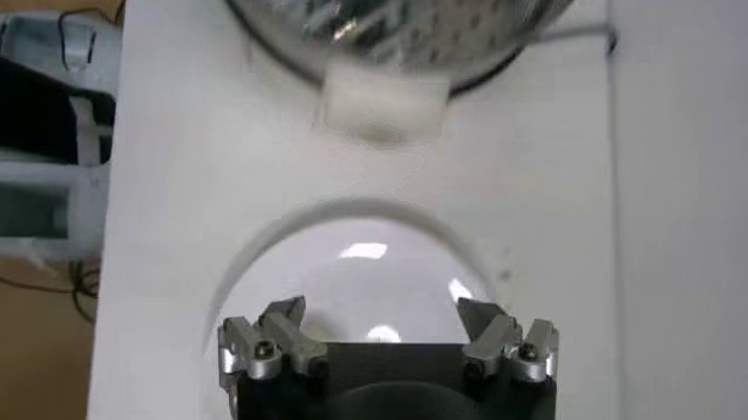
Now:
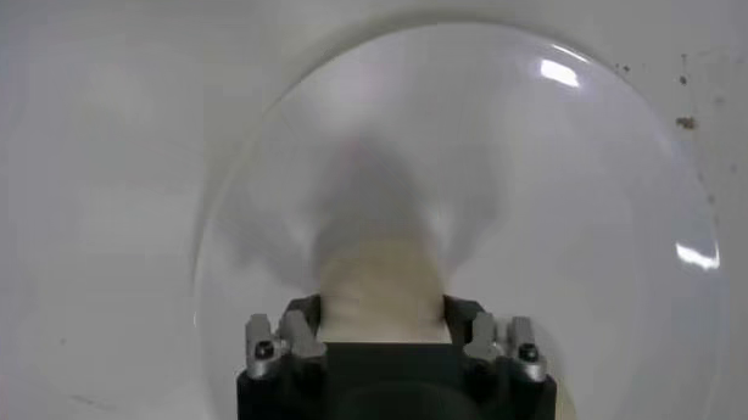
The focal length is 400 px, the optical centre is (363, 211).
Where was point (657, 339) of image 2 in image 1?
hidden
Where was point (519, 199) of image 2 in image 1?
[416, 285]
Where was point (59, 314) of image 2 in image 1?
[138, 331]
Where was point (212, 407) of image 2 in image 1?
[220, 394]
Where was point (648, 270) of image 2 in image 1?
hidden
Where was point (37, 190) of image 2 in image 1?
[135, 258]
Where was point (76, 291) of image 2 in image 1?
[150, 318]
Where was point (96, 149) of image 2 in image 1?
[171, 237]
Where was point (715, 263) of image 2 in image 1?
hidden
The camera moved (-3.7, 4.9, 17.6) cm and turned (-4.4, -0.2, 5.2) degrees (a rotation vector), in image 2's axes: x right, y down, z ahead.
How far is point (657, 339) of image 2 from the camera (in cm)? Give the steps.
Match in image 1: hidden, so can't triangulate
Depth by eye ≈ 26.5 cm
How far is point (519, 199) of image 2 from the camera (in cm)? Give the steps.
Match in image 1: (416, 285)
Lens distortion: small
Without the rotation = (416, 285) rotated by (4.4, 0.2, -5.2) degrees = (422, 249)
Shift in x = 422 − 519 = -97 px
Pixels from centre = 422 − 363 = 59 px
Depth = (focal length × move right − pixels from centre × move ahead) / shift = (400 × (-3.7) − 59 × 17.6) / (-97) = (-1480 − 1038.4) / (-97) = -2518.4 / (-97) = 26.0 cm
